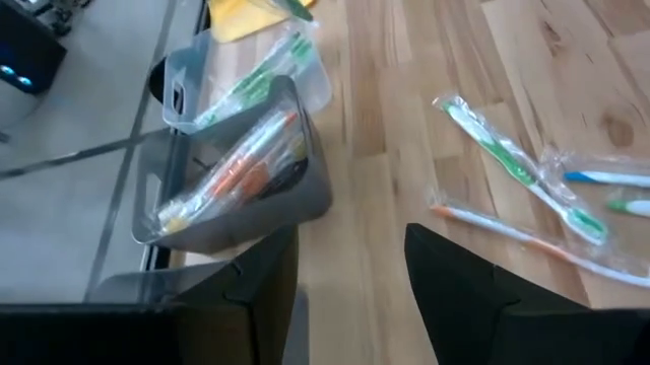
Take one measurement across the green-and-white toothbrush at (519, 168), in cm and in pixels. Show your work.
True size ≈ 19.0 cm
Opposite edges: (441, 103), (605, 240)
Size in pixels = sqrt((605 - 441)^2 + (240 - 103)^2) = 214 px
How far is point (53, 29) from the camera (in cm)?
314.7
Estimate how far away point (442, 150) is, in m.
0.33
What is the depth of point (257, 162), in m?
0.34
